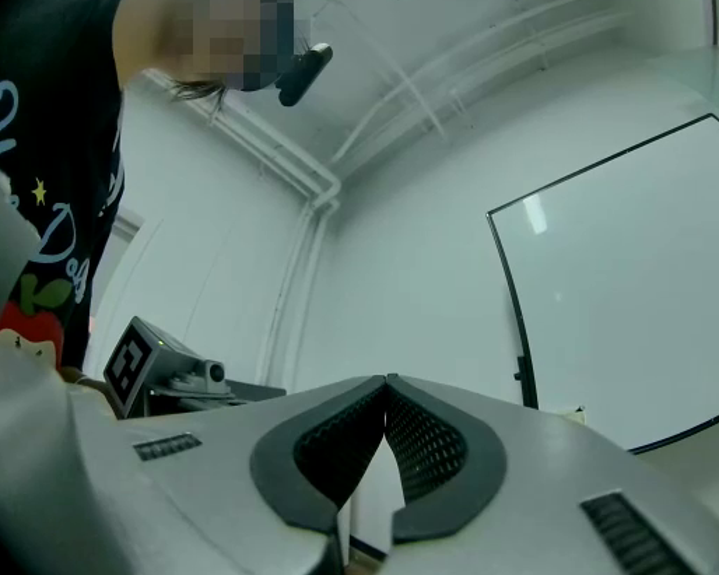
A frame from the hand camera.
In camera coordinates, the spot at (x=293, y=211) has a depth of 181.5 cm.
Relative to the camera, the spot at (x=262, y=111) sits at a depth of 171.1 cm.
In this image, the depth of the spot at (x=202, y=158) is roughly 135.1 cm.
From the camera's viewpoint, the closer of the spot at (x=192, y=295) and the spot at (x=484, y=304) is the spot at (x=484, y=304).
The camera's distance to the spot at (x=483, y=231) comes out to 100.8 cm.
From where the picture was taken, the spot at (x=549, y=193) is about 51.5 cm away.
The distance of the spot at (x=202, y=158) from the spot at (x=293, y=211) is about 89.0 cm.
